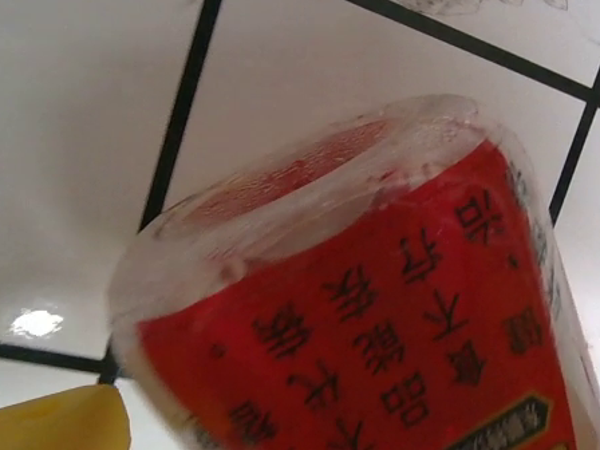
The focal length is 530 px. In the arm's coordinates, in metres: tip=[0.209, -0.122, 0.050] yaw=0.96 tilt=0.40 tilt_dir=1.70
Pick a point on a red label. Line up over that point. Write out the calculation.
Red label: at (381, 360)
Going straight down, the gripper lands at: (384, 412)
Gap right in the picture: about -0.008 m
Gap up in the picture: about 0.021 m
Picture right, in the arm's axes = (cos(yaw), sin(yaw)) = (cos(0.96), sin(0.96)) = (0.574, 0.819)
Picture up, in the arm's axes = (-sin(yaw), cos(yaw)) = (-0.819, 0.574)
Move = gap right * picture right + gap up * picture up = -0.008 * (0.574, 0.819) + 0.021 * (-0.819, 0.574) = (-0.022, 0.006) m
Target = tip + move = (0.209, -0.122) + (-0.022, 0.006) = (0.187, -0.116) m
Distance to move = sqrt((-0.022)^2 + 0.006^2) = 0.023 m
Lined up to begin with (within 0.02 m)? 0.023 >= 0.02, so no
